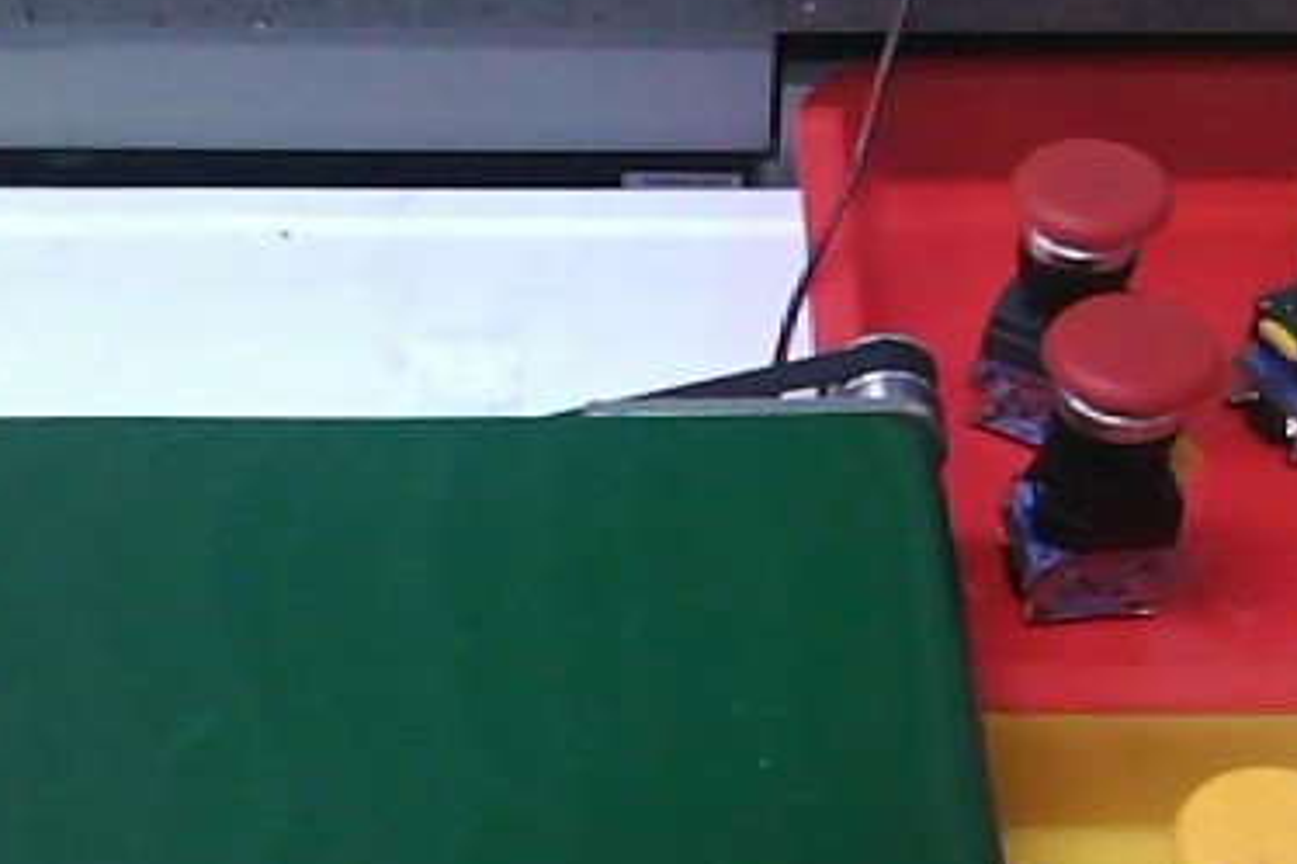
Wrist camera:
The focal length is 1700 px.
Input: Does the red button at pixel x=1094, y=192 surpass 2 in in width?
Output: no
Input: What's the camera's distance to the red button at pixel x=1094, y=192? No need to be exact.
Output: 16 in
